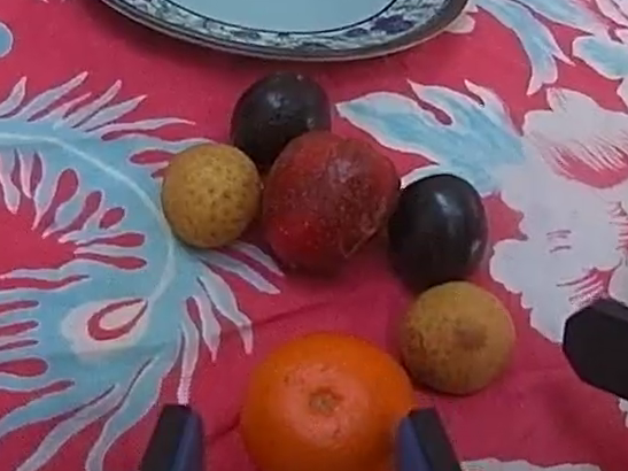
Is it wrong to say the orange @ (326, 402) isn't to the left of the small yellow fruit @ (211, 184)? no
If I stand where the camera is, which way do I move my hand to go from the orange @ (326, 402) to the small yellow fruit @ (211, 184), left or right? left
